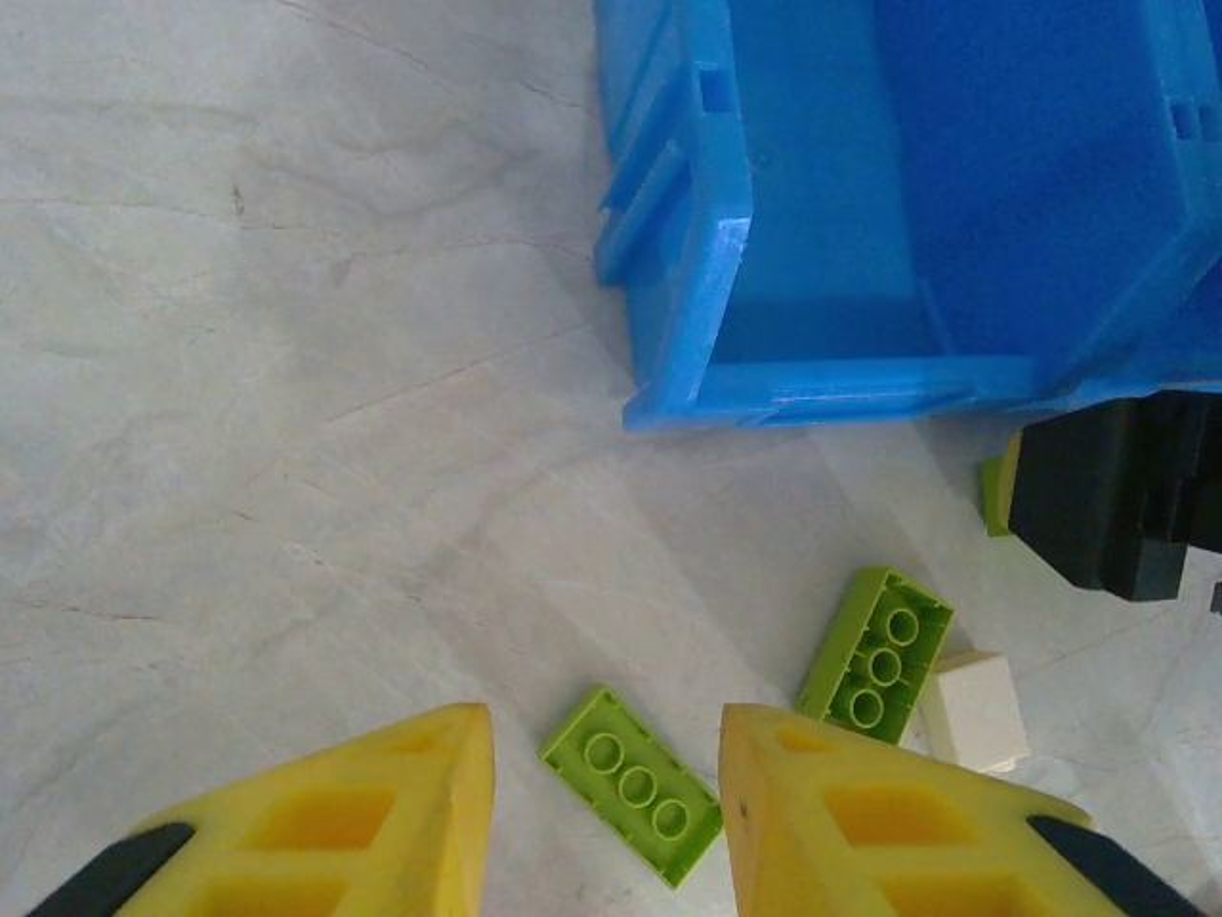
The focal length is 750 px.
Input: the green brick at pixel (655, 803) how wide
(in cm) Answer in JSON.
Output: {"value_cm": 3.0}
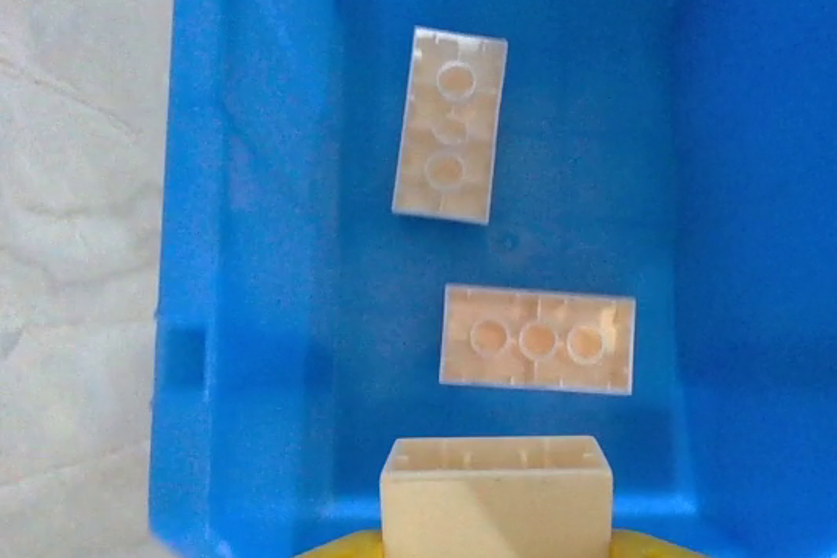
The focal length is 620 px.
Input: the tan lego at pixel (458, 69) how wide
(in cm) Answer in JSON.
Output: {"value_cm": 3.1}
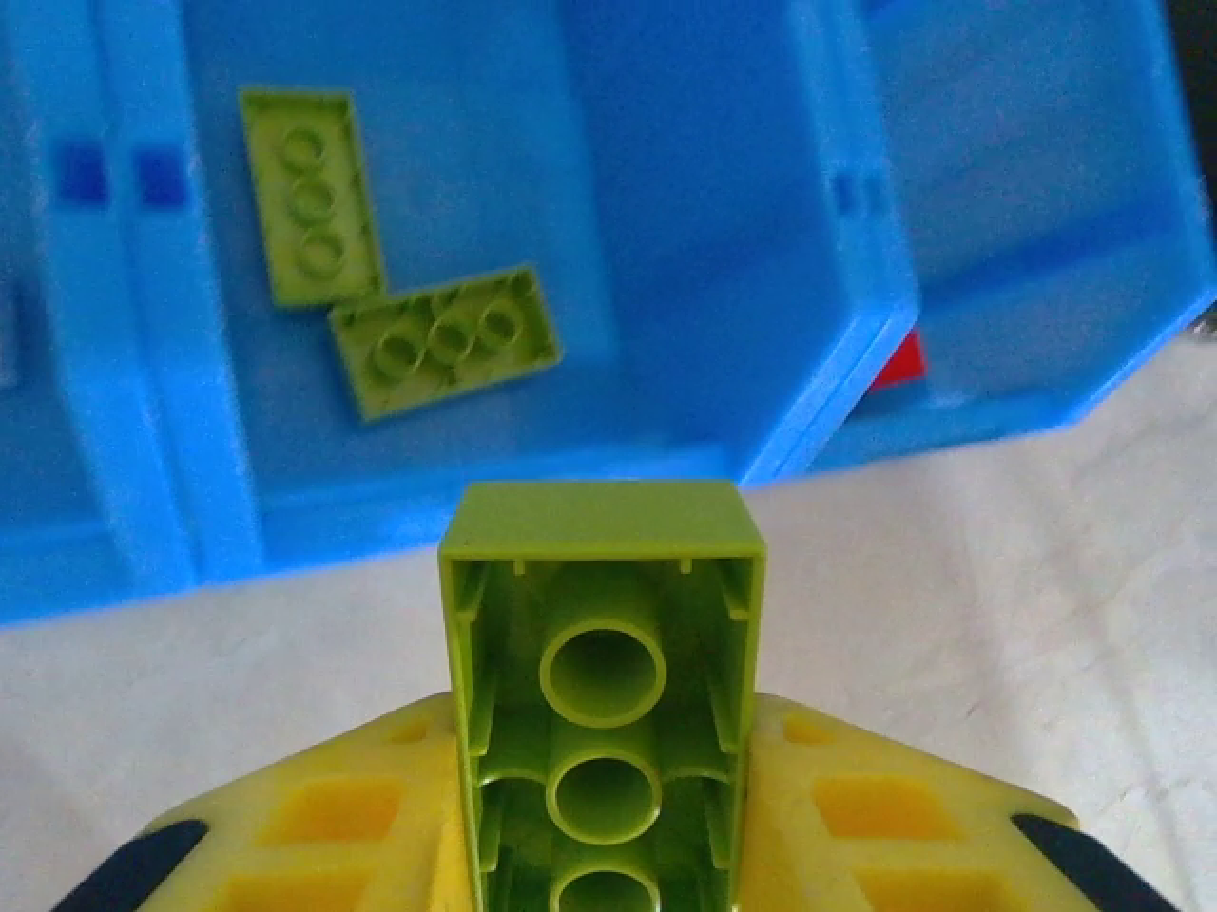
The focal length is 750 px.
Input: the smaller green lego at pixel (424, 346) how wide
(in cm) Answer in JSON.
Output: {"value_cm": 3.2}
